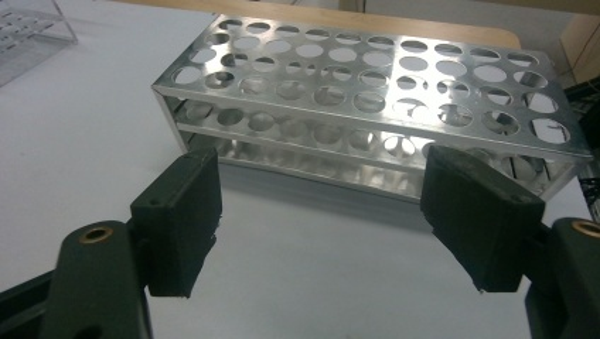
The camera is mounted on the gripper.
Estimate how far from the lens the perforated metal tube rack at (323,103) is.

The camera is 17.7 centimetres from the perforated metal tube rack at (323,103).

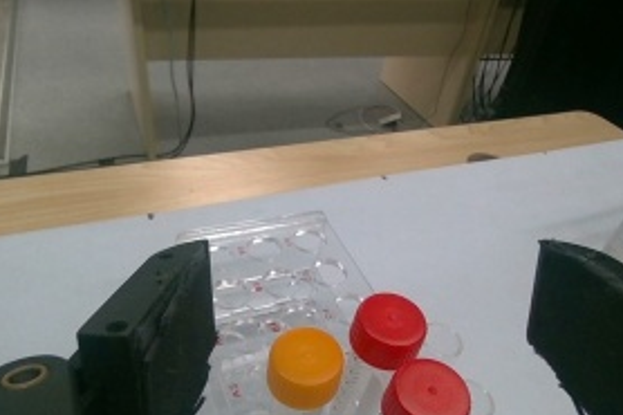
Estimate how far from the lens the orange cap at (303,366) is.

The camera is 13.0 centimetres from the orange cap at (303,366).

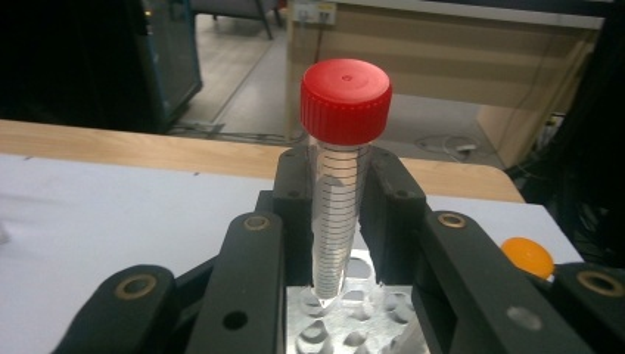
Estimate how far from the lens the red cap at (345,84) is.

The camera is 6.8 centimetres from the red cap at (345,84).

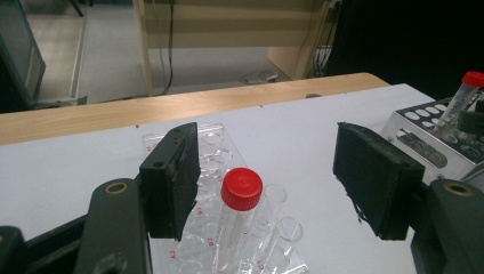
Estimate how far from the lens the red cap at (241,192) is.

The camera is 12.3 centimetres from the red cap at (241,192).

